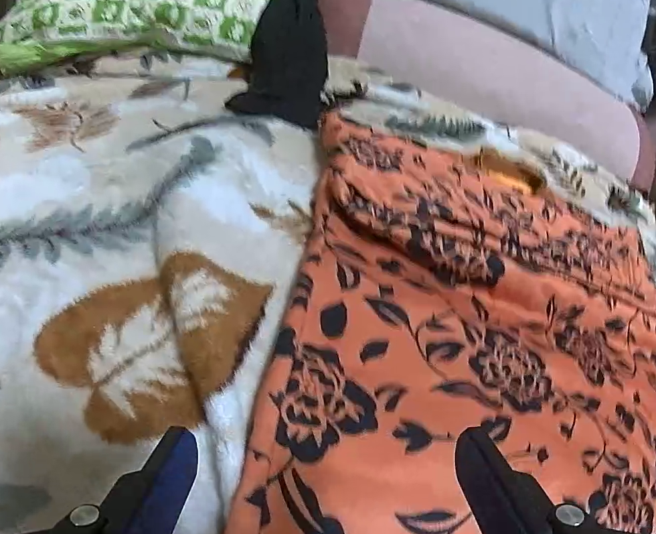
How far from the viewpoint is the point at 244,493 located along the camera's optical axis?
0.155m

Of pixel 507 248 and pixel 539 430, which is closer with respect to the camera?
pixel 539 430

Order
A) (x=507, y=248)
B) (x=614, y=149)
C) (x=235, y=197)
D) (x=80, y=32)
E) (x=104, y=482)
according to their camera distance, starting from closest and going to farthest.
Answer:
(x=104, y=482)
(x=235, y=197)
(x=507, y=248)
(x=80, y=32)
(x=614, y=149)

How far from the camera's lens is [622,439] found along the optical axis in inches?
8.98

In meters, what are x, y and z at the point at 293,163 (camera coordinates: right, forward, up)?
(-0.034, 0.405, 0.105)

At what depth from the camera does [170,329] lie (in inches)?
8.53

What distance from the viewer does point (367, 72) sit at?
0.624 metres

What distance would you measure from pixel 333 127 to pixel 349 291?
23.2 centimetres

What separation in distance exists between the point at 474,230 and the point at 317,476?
269mm

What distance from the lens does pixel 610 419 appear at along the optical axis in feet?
0.795

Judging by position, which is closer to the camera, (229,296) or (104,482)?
(104,482)

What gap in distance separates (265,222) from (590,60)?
84.3cm

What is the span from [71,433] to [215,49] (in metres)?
0.519

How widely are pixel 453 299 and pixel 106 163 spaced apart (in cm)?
31.9

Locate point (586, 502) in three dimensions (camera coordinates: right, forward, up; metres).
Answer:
(0.158, 0.181, -0.135)

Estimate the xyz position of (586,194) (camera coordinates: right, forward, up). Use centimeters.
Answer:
(45.9, 62.5, 14.4)

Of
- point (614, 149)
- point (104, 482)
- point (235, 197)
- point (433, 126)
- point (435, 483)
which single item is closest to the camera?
point (104, 482)

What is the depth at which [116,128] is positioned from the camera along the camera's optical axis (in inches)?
15.24

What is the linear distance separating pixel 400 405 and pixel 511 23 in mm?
816

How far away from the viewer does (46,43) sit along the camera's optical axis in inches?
16.29

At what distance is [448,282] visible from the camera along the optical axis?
0.318m

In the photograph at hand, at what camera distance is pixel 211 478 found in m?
0.164

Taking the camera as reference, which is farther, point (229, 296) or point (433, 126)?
point (433, 126)
